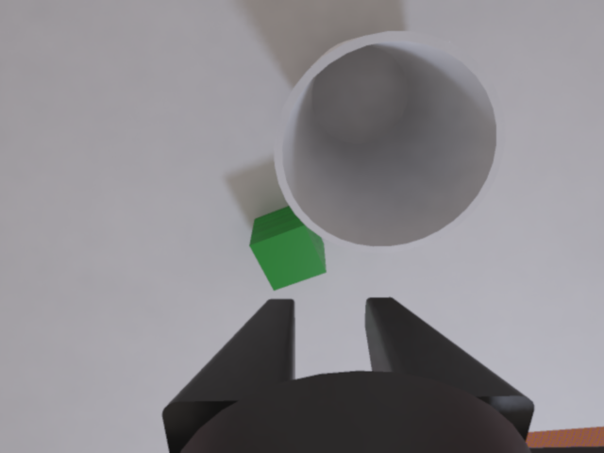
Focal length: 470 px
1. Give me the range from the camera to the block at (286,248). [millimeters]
260 millimeters
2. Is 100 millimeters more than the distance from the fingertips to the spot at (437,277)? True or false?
false
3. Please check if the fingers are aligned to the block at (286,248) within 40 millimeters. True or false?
false
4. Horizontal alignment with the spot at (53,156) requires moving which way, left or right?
left
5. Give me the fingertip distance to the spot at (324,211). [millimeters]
77 millimeters
